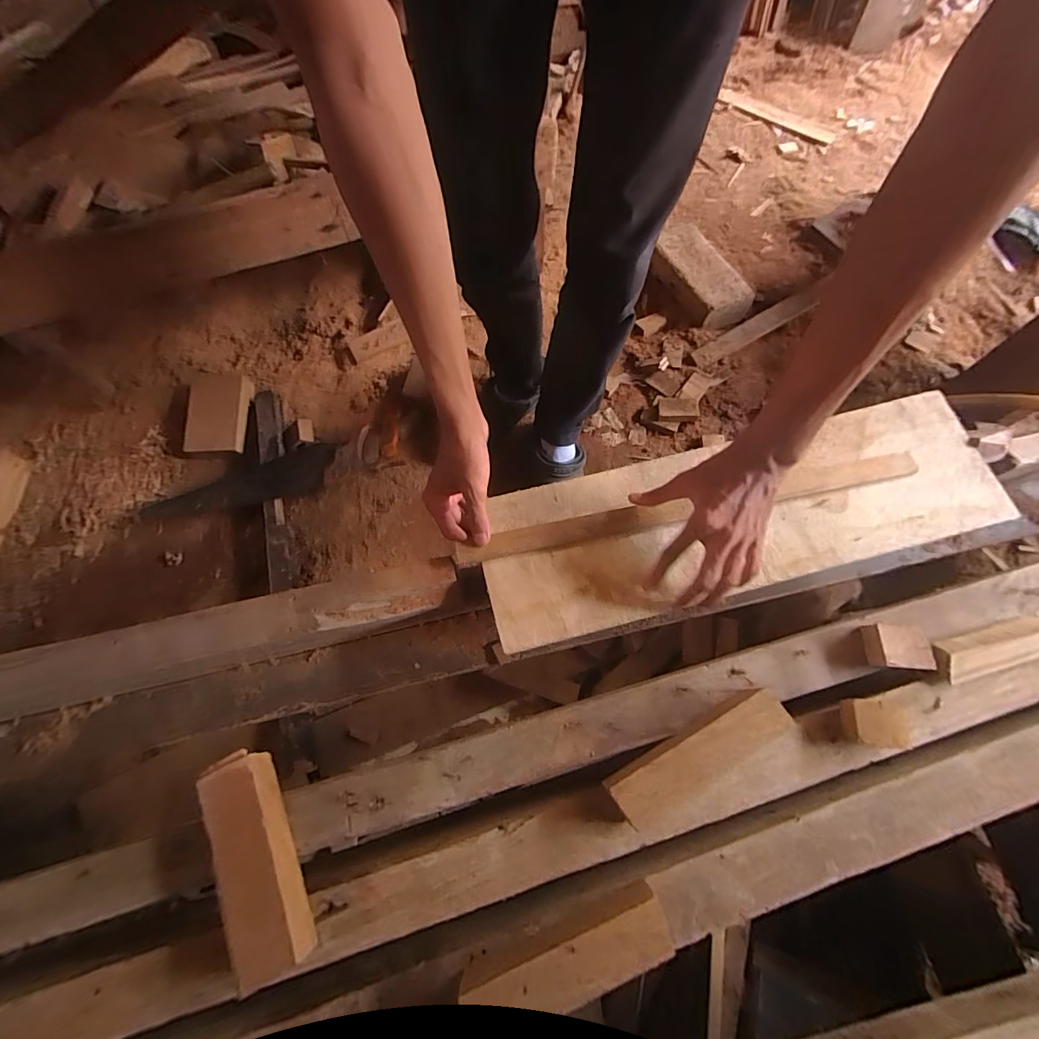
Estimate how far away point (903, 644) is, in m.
0.426
